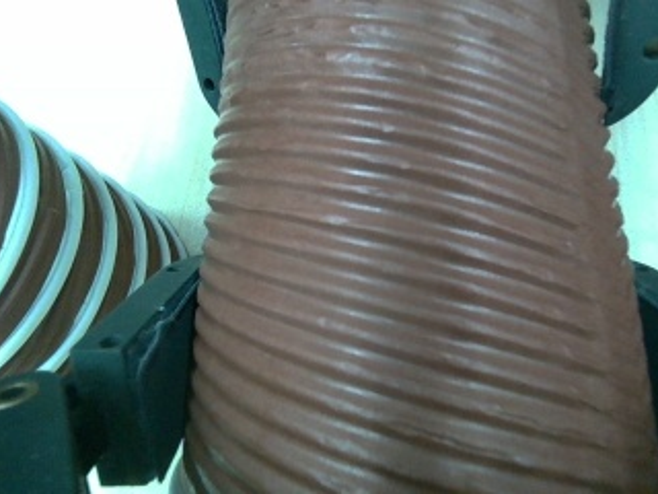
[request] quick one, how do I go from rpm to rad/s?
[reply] Multiply rpm by 2π/60, which is about 0.1047, to get rad/s.
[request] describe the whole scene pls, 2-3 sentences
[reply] A brown, rounded object with slanted ridges fills most of the view, with dark gripper parts on both sides of it. Another brown object with pale curved bands is at the left edge. The background is bright and pale.
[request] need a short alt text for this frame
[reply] Close-up of a brown, ribbed, rounded object between dark gripper parts.
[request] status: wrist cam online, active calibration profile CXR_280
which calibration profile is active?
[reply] Profile CXR_280
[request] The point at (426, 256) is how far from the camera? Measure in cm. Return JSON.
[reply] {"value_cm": 5.2}
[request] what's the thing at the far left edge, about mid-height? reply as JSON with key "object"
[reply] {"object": "brown rounded object with pale curved bands"}
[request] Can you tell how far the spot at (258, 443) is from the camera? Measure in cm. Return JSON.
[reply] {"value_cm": 5.6}
